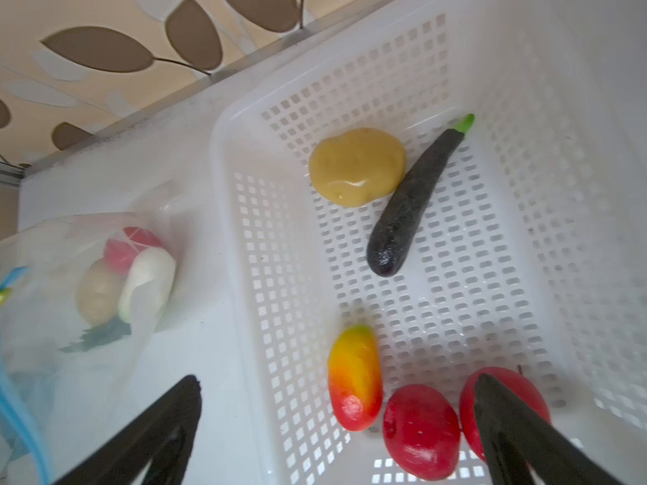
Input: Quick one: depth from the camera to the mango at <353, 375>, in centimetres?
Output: 23.7 centimetres
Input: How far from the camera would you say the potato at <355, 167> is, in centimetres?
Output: 24.5 centimetres
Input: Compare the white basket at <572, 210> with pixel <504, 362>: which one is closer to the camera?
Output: the white basket at <572, 210>
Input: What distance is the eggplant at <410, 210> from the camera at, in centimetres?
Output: 23.7 centimetres
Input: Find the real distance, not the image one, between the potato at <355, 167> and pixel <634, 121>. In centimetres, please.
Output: 23.4 centimetres
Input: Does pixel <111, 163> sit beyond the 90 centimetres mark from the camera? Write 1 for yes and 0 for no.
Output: 0
